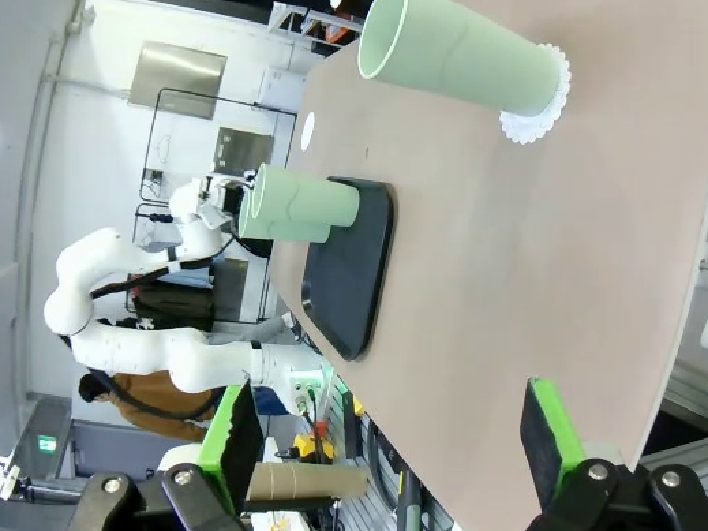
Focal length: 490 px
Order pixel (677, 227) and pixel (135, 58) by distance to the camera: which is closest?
pixel (677, 227)
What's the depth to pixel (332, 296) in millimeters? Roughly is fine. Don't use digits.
eight hundred thirty-three millimetres
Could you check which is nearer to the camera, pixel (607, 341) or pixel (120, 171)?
pixel (607, 341)
